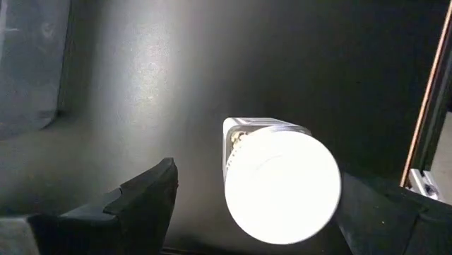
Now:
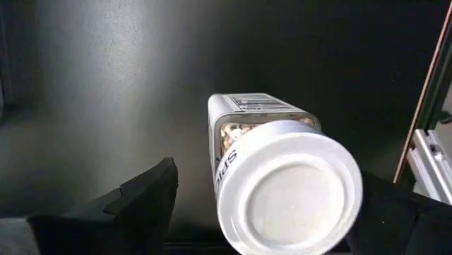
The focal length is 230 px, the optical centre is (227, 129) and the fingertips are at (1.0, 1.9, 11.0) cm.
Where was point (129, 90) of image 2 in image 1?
[158, 109]
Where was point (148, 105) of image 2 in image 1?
[172, 123]
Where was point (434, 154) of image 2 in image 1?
[429, 194]
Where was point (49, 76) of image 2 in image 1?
[94, 92]
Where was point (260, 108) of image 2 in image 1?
[265, 123]
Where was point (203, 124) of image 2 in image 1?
[218, 144]
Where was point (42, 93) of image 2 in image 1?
[86, 104]
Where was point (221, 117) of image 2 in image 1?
[231, 128]
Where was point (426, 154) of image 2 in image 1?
[421, 193]
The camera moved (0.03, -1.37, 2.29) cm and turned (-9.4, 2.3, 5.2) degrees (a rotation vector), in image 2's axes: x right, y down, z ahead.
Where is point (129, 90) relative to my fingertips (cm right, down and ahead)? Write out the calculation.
In image 1: (158, 109)
Lens distortion: small
Corrected for the turn = (158, 109) rotated by (9.4, -2.3, -5.2) degrees = (142, 77)
Disparity in x = 142 - 129 = 13 px
Pixels from centre = 142 - 227 = -85 px
Depth = (focal length * move right - pixels from centre * move ahead) / disparity = (230 * 0.03 - (-85) * 2.29) / 13 = (6.9 - (-194.65)) / 13 = 201.55 / 13 = 15.5 cm
Right of the camera = (x - centre x) * depth / focal length = (129 - 227) * 15.5 / 230 = -6.6 cm
Down from the camera = (y - centre y) * depth / focal length = (90 - 129) * 15.5 / 230 = -2.6 cm
Offset = (right, down, depth) - fingertips = (-6.6, -2.6, 15.5) - (1.0, 1.9, 11.0) = (-7.6, -4.5, 4.5) cm
Between the fingers? no
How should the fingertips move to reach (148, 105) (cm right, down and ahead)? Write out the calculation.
In image 1: (172, 123)
Lens distortion: small
Corrected for the turn = (172, 123) rotated by (9.4, -2.3, -5.2) degrees = (159, 90)
Disparity in y = 90 - 105 = -15 px
Pixels from centre = 90 - 129 = -39 px
Depth = (focal length * move down - pixels from centre * move ahead) / disparity = (230 * (-1.37) - (-39) * 2.29) / (-15) = (-315.1 - (-89.31)) / (-15) = -225.79 / (-15) = 15.1 cm
Right of the camera = (x - centre x) * depth / focal length = (148 - 227) * 15.1 / 230 = -5.2 cm
Down from the camera = (y - centre y) * depth / focal length = (105 - 129) * 15.1 / 230 = -1.6 cm
Offset = (right, down, depth) - fingertips = (-5.2, -1.6, 15.1) - (1.0, 1.9, 11.0) = (-6.2, -3.5, 4.1) cm
Between the fingers? no
